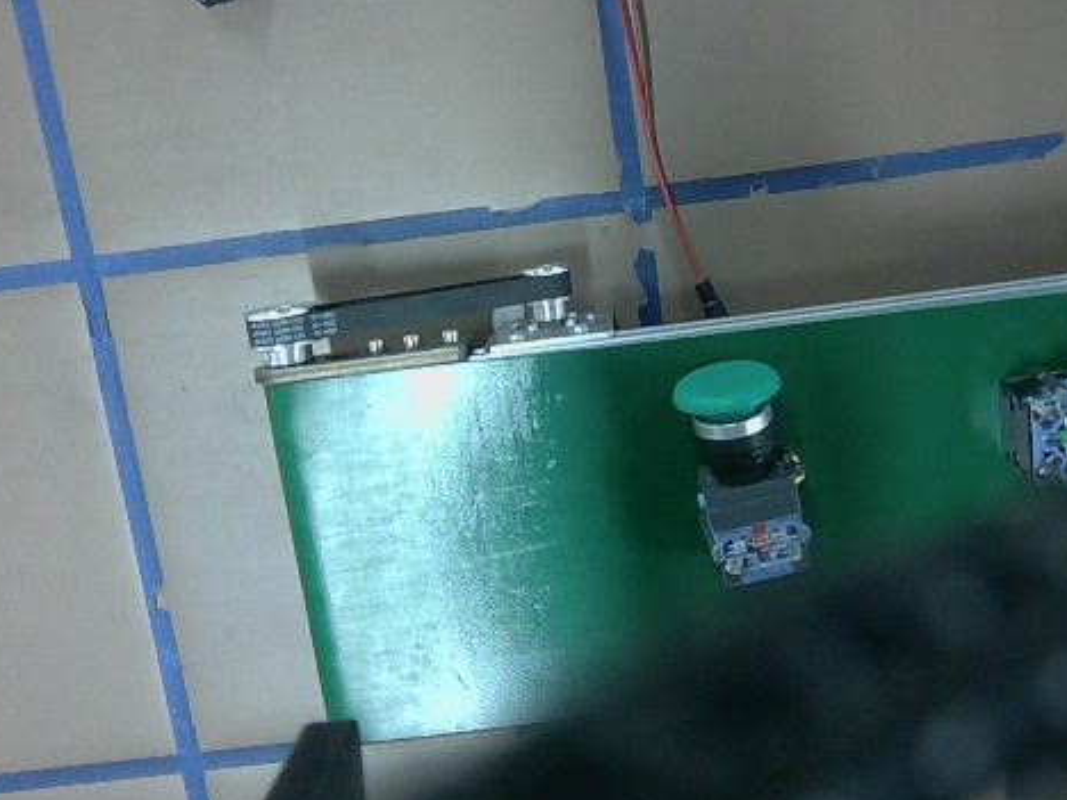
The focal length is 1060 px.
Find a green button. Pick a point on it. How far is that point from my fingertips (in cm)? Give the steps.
Where the fingertips would meet: at (674, 738), depth: about 16.0 cm
Green button: at (719, 390), depth: about 39.0 cm
Ahead = object depth - fingertip depth = 39.0 - 16.0 = 23.0 cm
Right of the fingertips: about 3.5 cm
Down from the fingertips: about -4.6 cm
Distance = sqrt(ahead^2 + right^2 + down^2) = sqrt(23.0^2 + 3.5^2 + (-4.6)^2) = 23.7 cm
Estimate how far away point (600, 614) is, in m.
0.42
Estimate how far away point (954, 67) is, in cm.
44.8
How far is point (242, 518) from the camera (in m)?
0.48
